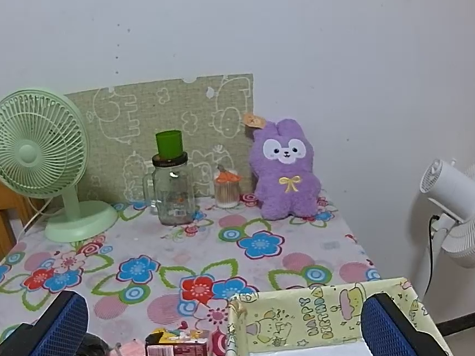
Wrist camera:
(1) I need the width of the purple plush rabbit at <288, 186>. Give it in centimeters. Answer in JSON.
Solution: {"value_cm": 11.9}
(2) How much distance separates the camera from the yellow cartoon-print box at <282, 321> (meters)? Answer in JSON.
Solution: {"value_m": 0.336}
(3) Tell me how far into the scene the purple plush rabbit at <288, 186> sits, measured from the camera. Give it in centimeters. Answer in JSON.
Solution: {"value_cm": 66.2}
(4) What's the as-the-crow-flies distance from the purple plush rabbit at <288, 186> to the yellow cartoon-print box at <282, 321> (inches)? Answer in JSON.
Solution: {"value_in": 14.4}
